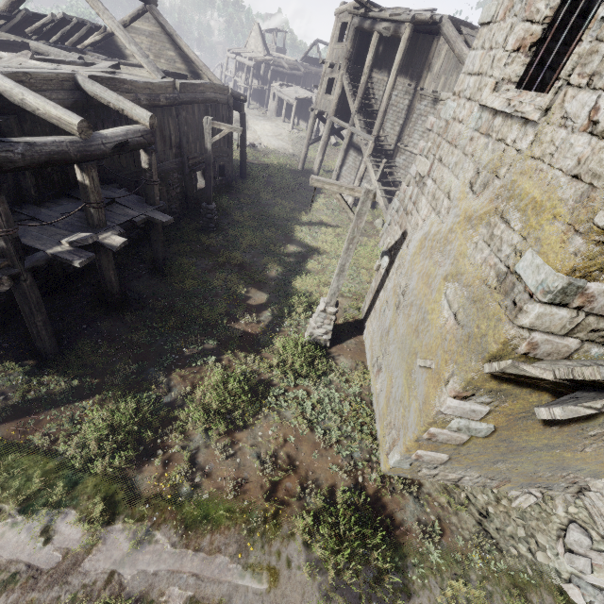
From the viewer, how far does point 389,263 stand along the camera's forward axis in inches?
365

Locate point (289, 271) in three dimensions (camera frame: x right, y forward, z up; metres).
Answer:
(-0.57, 13.45, 1.37)

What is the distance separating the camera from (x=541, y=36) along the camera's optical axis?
4.88m

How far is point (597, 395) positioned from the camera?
3.09 meters

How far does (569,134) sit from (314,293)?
29.9 feet

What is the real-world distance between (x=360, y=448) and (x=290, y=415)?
6.11 ft

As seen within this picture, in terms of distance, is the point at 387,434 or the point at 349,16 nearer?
the point at 387,434

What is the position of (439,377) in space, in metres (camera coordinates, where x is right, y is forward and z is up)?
(2.42, 5.32, -1.34)

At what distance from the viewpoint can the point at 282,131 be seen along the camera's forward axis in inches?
1303

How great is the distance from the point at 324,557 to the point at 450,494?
326 cm

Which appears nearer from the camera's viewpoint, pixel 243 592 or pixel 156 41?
pixel 243 592

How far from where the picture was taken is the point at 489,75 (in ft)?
18.7

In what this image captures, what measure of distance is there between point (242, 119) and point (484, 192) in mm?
18038

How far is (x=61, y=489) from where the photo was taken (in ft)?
18.6

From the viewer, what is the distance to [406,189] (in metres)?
13.0

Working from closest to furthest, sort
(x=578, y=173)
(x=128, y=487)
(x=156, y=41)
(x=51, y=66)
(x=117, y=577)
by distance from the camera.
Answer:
(x=578, y=173)
(x=117, y=577)
(x=128, y=487)
(x=51, y=66)
(x=156, y=41)

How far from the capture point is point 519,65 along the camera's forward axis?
512 cm

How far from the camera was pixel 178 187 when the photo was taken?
47.8 ft

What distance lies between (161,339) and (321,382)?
16.5ft

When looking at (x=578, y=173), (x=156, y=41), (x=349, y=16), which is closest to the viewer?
(x=578, y=173)

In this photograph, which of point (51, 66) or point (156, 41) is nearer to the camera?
point (51, 66)

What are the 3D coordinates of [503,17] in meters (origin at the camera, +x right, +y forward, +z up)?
(3.75, 5.62, 5.30)

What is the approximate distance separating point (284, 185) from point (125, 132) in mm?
13747
